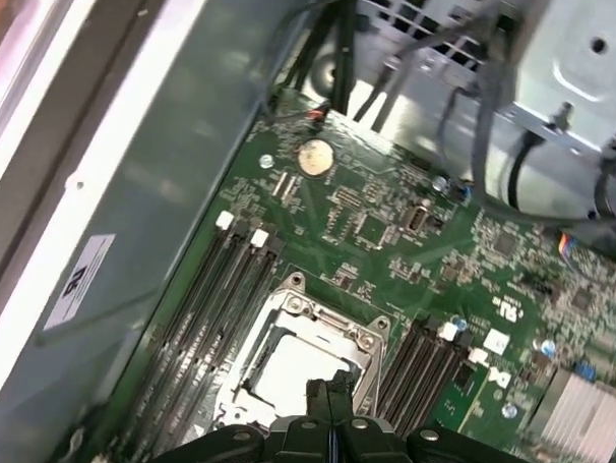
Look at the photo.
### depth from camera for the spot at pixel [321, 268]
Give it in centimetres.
23.3 cm.

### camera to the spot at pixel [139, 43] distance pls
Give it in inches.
3.1 in.

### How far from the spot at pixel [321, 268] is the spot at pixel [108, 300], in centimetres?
11.8 cm.

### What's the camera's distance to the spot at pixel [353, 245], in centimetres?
23.4 cm.

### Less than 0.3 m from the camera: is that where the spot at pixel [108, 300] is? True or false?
True.

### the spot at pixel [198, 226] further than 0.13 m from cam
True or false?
True.

